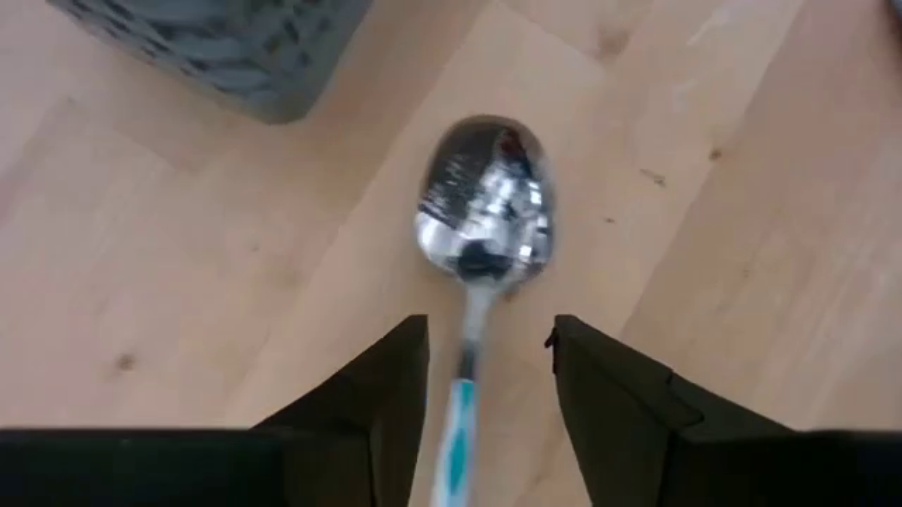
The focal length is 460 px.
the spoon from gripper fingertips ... 4 centimeters.
